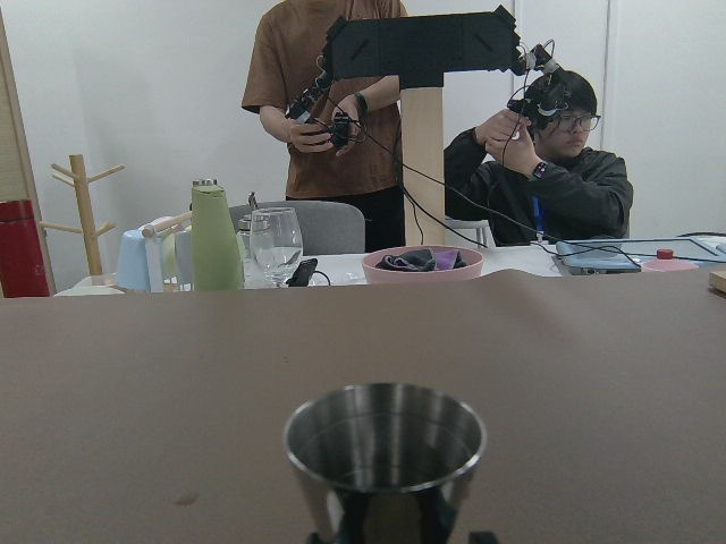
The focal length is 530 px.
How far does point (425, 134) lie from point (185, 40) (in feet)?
5.450

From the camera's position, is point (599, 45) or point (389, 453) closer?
point (389, 453)

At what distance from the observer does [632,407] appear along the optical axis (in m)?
0.354

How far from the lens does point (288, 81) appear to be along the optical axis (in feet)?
5.240

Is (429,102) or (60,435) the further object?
(429,102)

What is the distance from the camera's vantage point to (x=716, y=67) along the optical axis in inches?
93.53

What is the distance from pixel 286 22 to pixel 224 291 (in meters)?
1.147

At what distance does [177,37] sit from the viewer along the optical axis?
2367mm

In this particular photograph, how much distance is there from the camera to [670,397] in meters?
0.365

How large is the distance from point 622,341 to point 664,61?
8.019 feet

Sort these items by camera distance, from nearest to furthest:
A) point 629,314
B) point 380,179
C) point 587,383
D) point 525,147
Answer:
point 587,383, point 629,314, point 525,147, point 380,179

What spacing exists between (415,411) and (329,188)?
1.467m

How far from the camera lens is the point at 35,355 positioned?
1.661ft

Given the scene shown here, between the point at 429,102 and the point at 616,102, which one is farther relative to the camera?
the point at 616,102

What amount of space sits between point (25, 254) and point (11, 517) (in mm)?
652

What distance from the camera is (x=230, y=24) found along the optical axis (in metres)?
2.351

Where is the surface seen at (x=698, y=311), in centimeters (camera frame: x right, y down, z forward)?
(33.6, 3.6, 52.9)

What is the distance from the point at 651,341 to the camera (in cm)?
45.9

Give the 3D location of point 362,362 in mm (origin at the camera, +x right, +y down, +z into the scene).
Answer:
(-1, 74, 449)

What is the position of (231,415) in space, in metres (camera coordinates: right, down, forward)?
(-0.093, 0.100, 0.374)

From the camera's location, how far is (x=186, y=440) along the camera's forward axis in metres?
0.344

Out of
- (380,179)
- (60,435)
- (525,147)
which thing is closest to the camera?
(60,435)

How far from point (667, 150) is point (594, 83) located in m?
0.476
